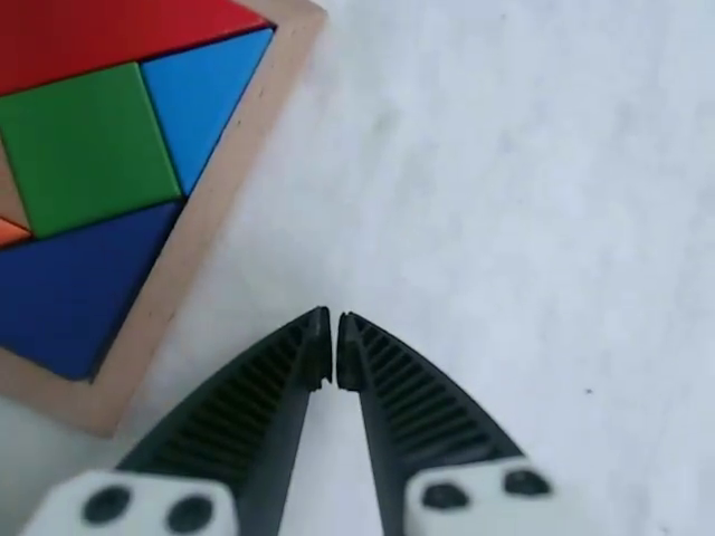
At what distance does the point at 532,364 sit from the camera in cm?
16.1

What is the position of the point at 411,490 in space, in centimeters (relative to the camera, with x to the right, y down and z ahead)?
(0.6, 3.4, 7.7)

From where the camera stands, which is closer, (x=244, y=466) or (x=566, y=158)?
(x=244, y=466)

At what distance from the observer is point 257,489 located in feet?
0.279

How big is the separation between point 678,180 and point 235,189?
147 mm

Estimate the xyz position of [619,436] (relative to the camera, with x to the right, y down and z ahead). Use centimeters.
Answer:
(8.1, 5.4, 16.4)

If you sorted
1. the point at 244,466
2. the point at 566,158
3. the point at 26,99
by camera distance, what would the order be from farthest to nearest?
the point at 566,158 > the point at 26,99 > the point at 244,466

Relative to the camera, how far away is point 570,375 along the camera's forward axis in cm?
16.3

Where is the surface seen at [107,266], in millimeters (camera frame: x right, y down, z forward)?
(-70, -1, 135)

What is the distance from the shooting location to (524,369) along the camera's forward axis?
0.161 meters

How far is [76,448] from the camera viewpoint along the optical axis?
0.139 m

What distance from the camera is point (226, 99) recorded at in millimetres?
144

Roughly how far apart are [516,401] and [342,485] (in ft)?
0.196

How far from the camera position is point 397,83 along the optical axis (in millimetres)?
161

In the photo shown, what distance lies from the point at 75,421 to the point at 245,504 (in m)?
0.082

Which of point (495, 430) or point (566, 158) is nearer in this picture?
point (495, 430)

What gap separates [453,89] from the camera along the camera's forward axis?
0.164m

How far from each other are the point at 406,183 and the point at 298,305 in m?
0.051

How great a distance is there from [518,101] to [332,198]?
0.070m

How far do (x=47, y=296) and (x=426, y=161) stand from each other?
4.50 inches

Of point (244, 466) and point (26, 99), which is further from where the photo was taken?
point (26, 99)

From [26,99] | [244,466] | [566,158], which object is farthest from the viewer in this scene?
[566,158]

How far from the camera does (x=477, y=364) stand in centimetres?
15.9
